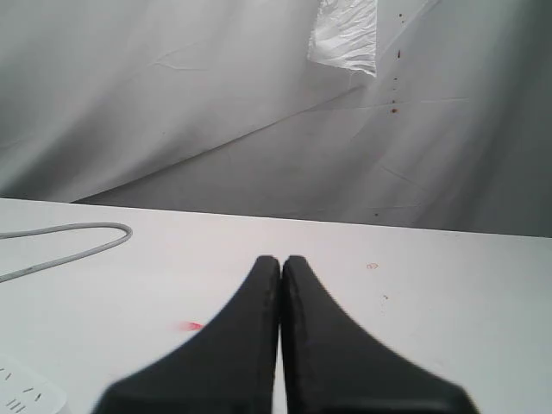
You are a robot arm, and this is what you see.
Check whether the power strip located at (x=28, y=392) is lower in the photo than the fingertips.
yes

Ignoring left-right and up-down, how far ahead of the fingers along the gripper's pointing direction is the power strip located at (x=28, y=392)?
0.161 m

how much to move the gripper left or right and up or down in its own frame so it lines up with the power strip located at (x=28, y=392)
0.194 m to the left, 0.194 m down

